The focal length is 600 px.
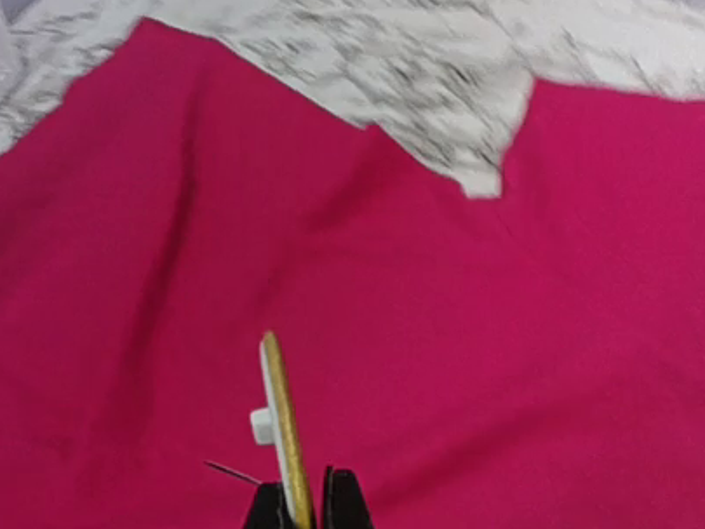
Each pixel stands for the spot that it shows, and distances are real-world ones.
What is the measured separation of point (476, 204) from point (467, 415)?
11.8 cm

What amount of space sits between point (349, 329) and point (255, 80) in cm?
22.3

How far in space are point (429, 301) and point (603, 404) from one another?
0.328 feet

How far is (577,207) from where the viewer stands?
306mm

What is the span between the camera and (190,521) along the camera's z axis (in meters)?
0.260

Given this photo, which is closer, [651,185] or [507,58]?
[651,185]

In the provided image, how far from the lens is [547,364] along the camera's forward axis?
0.872 ft

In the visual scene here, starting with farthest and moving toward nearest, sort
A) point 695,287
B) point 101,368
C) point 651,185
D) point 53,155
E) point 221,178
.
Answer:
1. point 53,155
2. point 221,178
3. point 101,368
4. point 651,185
5. point 695,287

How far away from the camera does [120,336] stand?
329 millimetres

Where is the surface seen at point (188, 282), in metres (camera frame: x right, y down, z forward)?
(-0.094, 0.011, 0.339)

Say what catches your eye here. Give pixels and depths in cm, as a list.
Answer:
- thin pin (232, 472): 27.1 cm
- brooch (286, 432): 9.4 cm

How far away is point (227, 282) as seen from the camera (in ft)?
1.093

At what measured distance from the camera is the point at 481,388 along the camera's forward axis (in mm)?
268

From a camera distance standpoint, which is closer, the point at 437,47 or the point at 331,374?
the point at 331,374

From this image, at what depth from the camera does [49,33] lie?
0.581 meters

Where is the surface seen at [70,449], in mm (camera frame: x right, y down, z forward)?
(-151, 105, 295)

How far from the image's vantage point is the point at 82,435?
0.299 m

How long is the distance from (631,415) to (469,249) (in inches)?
4.66
